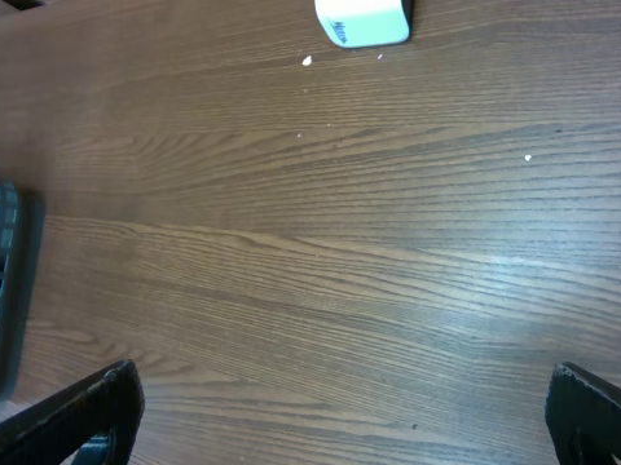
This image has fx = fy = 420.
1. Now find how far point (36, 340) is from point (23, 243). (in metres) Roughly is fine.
0.15 metres.
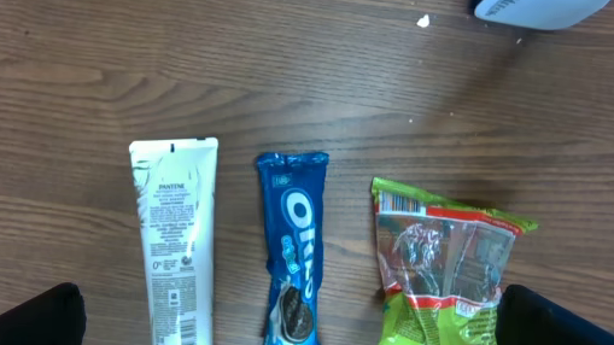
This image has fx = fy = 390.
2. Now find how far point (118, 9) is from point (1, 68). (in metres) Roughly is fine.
0.12 metres.
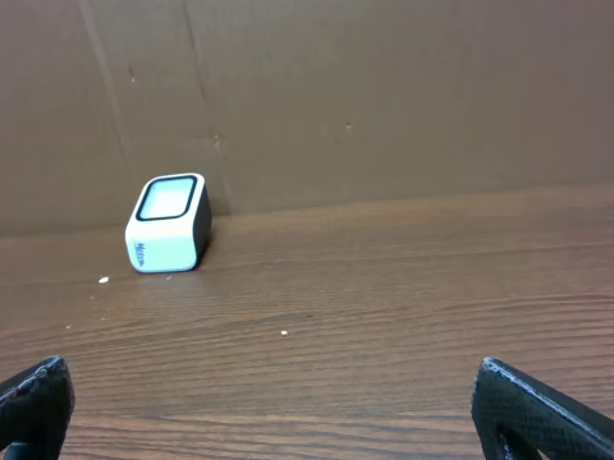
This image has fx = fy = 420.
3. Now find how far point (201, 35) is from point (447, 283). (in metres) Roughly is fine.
0.44 metres.
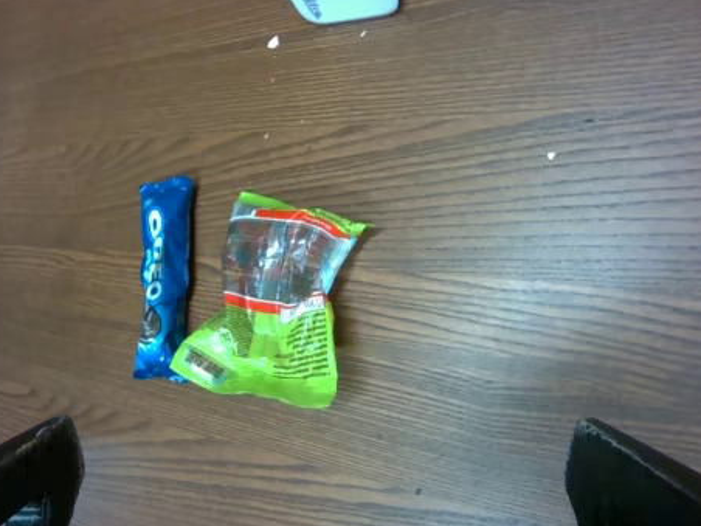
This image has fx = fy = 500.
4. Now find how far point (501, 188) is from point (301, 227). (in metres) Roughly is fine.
0.15 metres.
